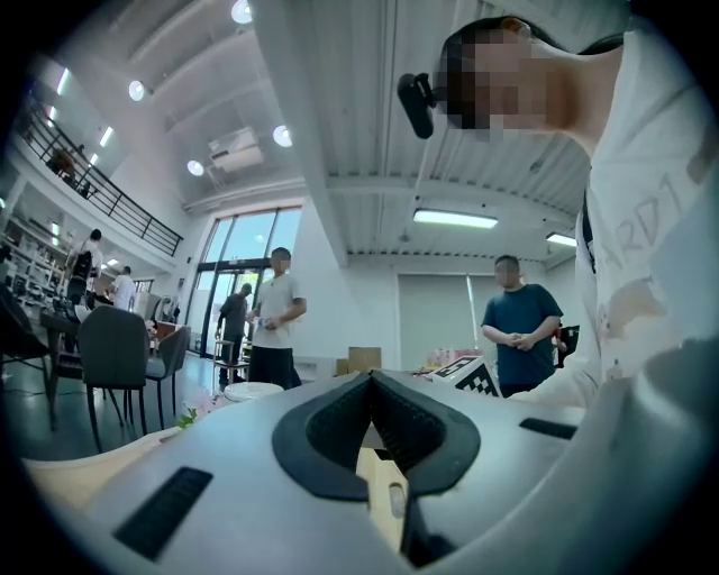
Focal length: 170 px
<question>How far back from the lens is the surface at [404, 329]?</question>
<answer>3.47 m</answer>
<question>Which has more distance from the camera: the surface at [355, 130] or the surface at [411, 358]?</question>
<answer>the surface at [411, 358]</answer>
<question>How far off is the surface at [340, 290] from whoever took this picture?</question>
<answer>3.57 m</answer>
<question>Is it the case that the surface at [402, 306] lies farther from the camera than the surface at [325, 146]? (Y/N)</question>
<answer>Y</answer>
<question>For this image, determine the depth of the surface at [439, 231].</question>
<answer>2.93 m</answer>
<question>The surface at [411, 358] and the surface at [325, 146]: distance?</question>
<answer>3.79 m</answer>
